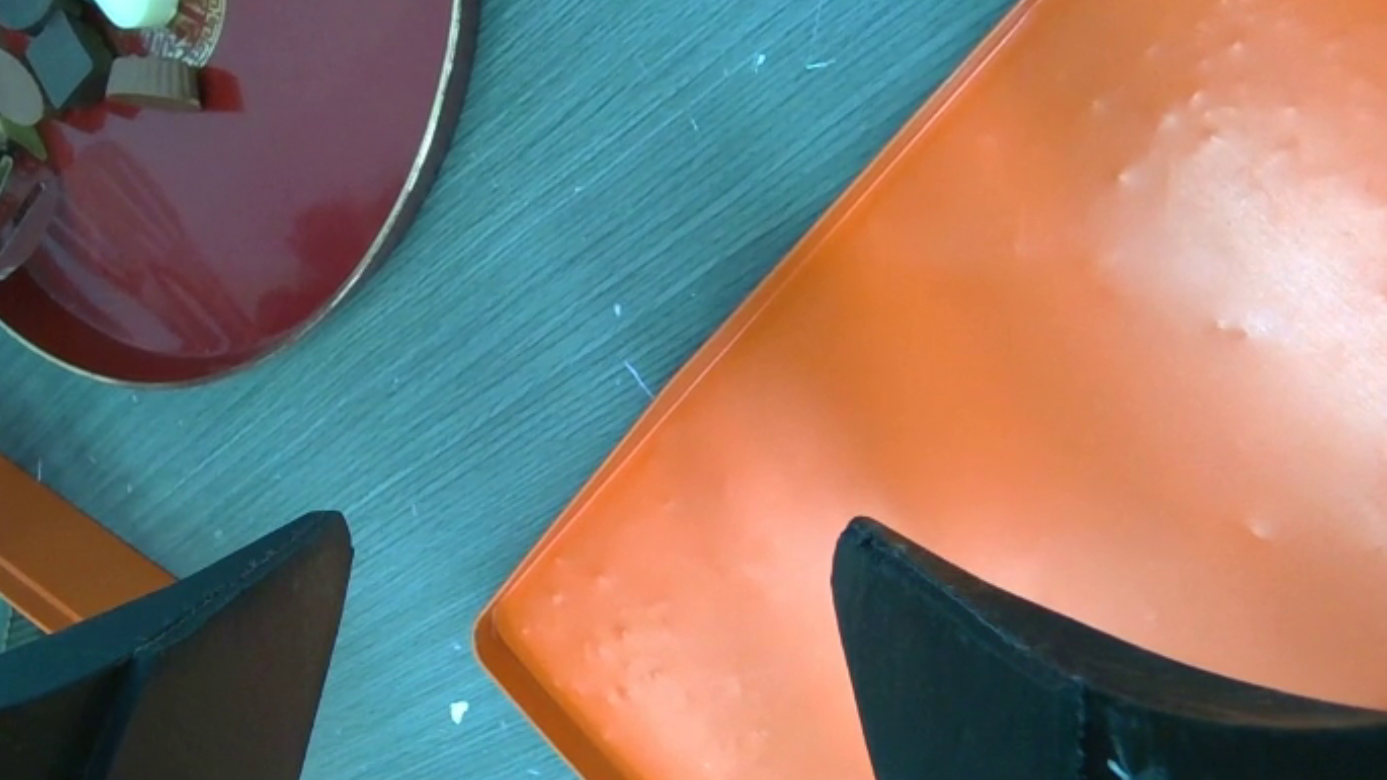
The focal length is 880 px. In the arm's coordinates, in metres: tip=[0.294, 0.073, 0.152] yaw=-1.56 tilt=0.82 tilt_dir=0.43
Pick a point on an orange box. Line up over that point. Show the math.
Orange box: pixel (1096, 353)
Where the gripper would land: (768, 429)
Error right in the image ~ 0.090 m
Error up in the image ~ 0.026 m
Image right, in the arm's axes = (cos(yaw), sin(yaw)) = (cos(-1.56), sin(-1.56)) = (0.011, -1.000)
Image up, in the arm's axes = (-sin(yaw), cos(yaw)) = (1.000, 0.011)
Move = error right * image right + error up * image up = 0.090 * (0.011, -1.000) + 0.026 * (1.000, 0.011) = (0.027, -0.090) m
Goal = tip + move = (0.294, 0.073) + (0.027, -0.090) = (0.321, -0.017) m
Distance to move = sqrt(0.027**2 + (-0.090)**2) = 0.094 m
Lined up before moving (within 0.02 m)? 0.094 >= 0.02, so no
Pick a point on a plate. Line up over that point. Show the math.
Plate: pixel (237, 207)
Where the gripper would land: (768, 429)
Error right in the image ~ -0.207 m
Error up in the image ~ 0.076 m
Image right, in the arm's axes = (cos(yaw), sin(yaw)) = (cos(-1.56), sin(-1.56)) = (0.011, -1.000)
Image up, in the arm's axes = (-sin(yaw), cos(yaw)) = (1.000, 0.011)
Move = error right * image right + error up * image up = -0.207 * (0.011, -1.000) + 0.076 * (1.000, 0.011) = (0.074, 0.208) m
Goal = tip + move = (0.294, 0.073) + (0.074, 0.208) = (0.368, 0.281) m
Distance to move = sqrt(0.074**2 + 0.208**2) = 0.221 m
Lined up before moving (within 0.02 m)? 0.221 >= 0.02, so no
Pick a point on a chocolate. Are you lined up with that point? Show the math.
Chocolate: pixel (154, 84)
Where the gripper would land: (768, 429)
Error right in the image ~ -0.219 m
Error up in the image ~ 0.117 m
Image right, in the arm's axes = (cos(yaw), sin(yaw)) = (cos(-1.56), sin(-1.56)) = (0.011, -1.000)
Image up, in the arm's axes = (-sin(yaw), cos(yaw)) = (1.000, 0.011)
Move = error right * image right + error up * image up = -0.219 * (0.011, -1.000) + 0.117 * (1.000, 0.011) = (0.115, 0.220) m
Goal = tip + move = (0.294, 0.073) + (0.115, 0.220) = (0.409, 0.293) m
Distance to move = sqrt(0.115**2 + 0.220**2) = 0.248 m
Lined up (within 0.02 m)? 0.248 >= 0.02, so no
